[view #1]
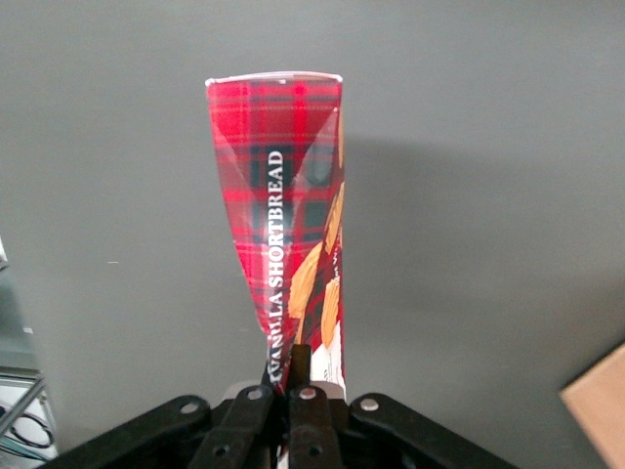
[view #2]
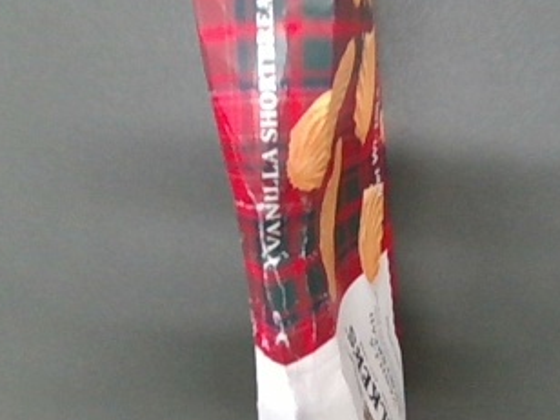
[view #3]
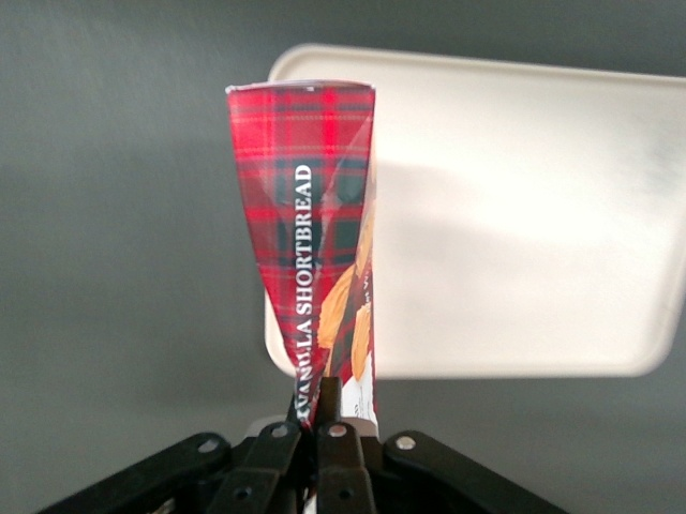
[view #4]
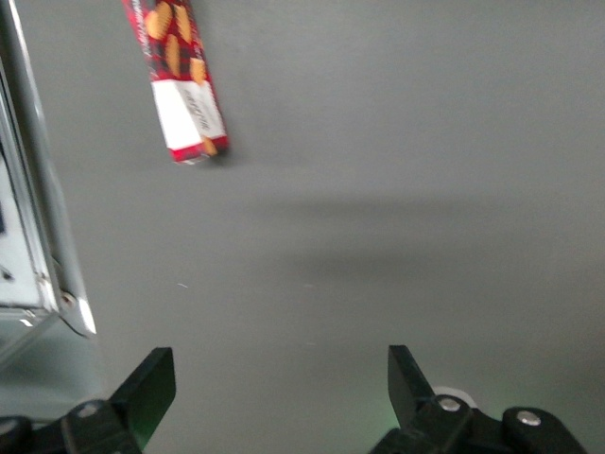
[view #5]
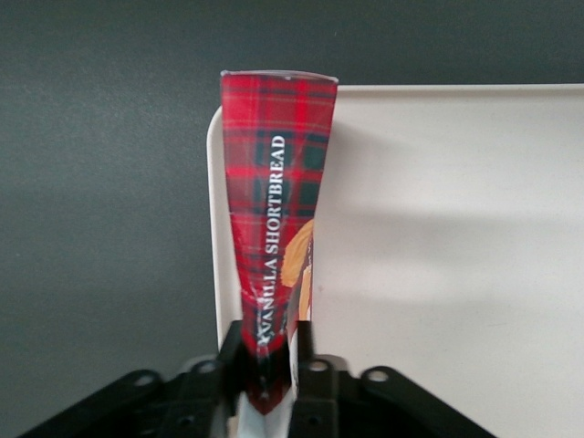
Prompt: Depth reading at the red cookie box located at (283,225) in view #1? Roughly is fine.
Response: Approximately 0.11 m

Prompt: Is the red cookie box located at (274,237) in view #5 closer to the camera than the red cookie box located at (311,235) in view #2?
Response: Yep

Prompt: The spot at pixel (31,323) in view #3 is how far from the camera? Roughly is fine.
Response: Approximately 0.34 m

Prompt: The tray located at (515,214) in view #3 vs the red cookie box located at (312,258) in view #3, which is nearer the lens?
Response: The red cookie box

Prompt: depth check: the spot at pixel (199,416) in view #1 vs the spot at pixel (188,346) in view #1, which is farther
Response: The spot at pixel (188,346) in view #1

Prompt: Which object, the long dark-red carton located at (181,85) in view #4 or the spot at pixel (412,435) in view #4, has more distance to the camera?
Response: The long dark-red carton located at (181,85) in view #4

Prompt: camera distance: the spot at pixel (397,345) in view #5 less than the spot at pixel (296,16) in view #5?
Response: Nope

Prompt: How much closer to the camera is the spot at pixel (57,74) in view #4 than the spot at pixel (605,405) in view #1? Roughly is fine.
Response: 0.11 m

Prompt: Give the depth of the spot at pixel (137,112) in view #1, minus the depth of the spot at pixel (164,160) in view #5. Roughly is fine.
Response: 0.28 m

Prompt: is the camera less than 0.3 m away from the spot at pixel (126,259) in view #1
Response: Nope

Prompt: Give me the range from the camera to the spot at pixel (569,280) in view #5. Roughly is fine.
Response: Approximately 0.24 m

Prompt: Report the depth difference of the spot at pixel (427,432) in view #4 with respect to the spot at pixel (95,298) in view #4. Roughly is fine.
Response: Approximately -0.54 m

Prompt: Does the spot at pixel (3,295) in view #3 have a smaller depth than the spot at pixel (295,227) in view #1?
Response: Nope

